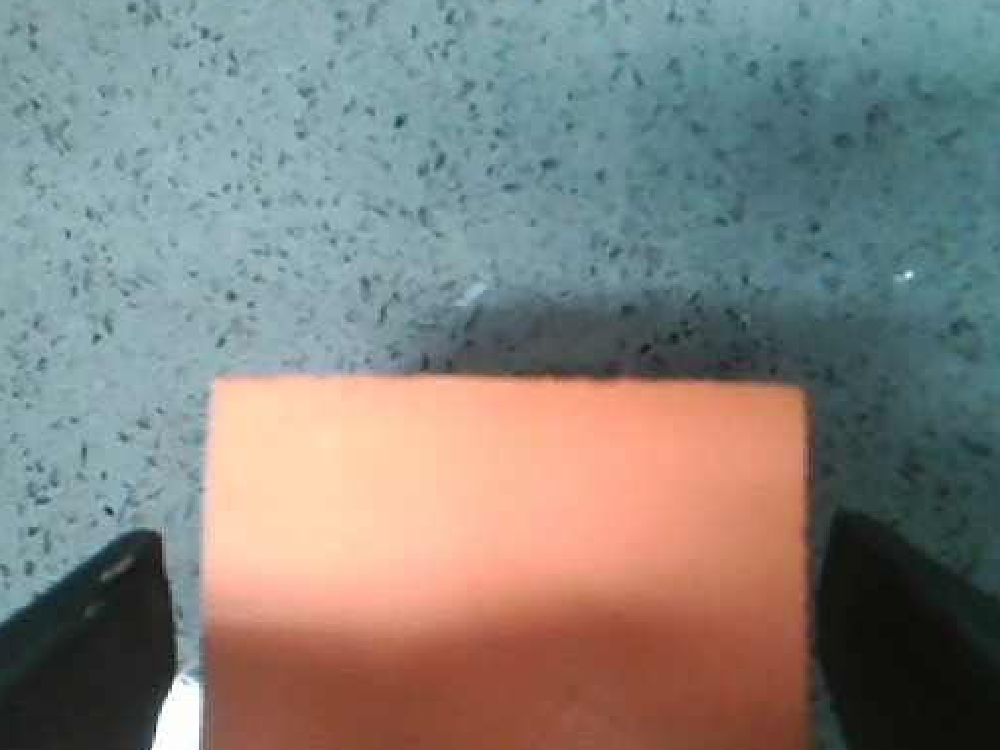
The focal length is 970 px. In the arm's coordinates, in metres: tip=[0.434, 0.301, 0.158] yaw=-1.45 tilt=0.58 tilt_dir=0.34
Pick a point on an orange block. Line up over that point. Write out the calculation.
Orange block: at (505, 600)
Spot straight below the gripper: (517, 597)
Offset right in the image ≈ 0.002 m
Offset up in the image ≈ 0.002 m
Image right, in the arm's axes = (cos(yaw), sin(yaw)) = (cos(-1.45), sin(-1.45)) = (0.121, -0.993)
Image up, in the arm's axes = (-sin(yaw), cos(yaw)) = (0.993, 0.121)
Move = offset right · image right + offset up · image up = 0.002 · (0.121, -0.993) + 0.002 · (0.993, 0.121) = (0.002, -0.002) m
New position = tip + move = (0.434, 0.301) + (0.002, -0.002) = (0.436, 0.299) m
Length of the move = √(0.002² + (-0.002)²) = 0.003 m
Lined up before the move (within 0.02 m)? 0.003 < 0.02, so yes
